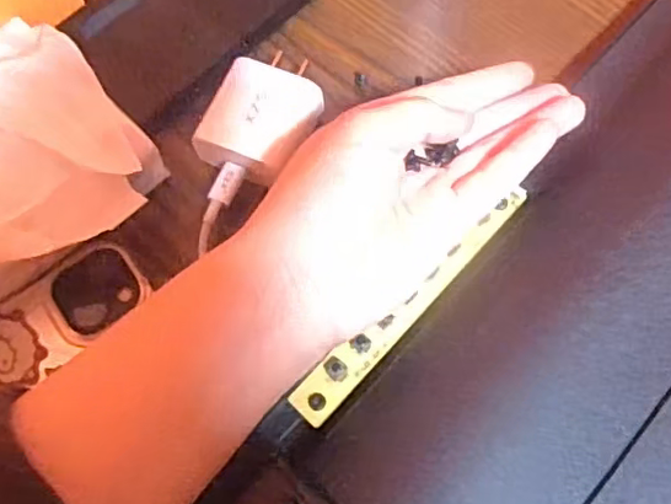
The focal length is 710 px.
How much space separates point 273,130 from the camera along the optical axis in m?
0.29

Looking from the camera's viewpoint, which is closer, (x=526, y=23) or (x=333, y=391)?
(x=333, y=391)

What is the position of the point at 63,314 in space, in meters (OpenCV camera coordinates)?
(-0.104, 0.023, 0.277)

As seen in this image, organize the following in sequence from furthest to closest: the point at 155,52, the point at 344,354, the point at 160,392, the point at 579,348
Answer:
the point at 155,52, the point at 344,354, the point at 579,348, the point at 160,392

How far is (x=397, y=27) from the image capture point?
0.33 meters

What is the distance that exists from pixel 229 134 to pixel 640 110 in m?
0.17

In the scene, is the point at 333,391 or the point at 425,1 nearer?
the point at 333,391

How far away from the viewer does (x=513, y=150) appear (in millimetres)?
260

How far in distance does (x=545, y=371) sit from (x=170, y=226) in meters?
0.16

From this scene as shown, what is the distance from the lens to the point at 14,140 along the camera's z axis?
9.86 inches

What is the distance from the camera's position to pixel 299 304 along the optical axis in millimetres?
223

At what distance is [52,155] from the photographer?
0.26 m

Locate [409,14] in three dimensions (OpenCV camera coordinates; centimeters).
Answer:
(3.6, -11.5, 33.5)

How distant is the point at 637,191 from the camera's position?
0.27 m

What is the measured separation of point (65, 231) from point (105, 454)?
0.286 ft

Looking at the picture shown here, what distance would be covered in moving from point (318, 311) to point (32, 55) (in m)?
0.14

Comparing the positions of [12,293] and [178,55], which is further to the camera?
[178,55]

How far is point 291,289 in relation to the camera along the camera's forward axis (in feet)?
0.73

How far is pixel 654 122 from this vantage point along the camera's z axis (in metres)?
0.28

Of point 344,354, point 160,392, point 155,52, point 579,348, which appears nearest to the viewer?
point 160,392

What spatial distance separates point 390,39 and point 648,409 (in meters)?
0.20

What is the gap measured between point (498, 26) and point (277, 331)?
7.75 inches

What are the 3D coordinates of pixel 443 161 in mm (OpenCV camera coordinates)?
(41, -35, 270)
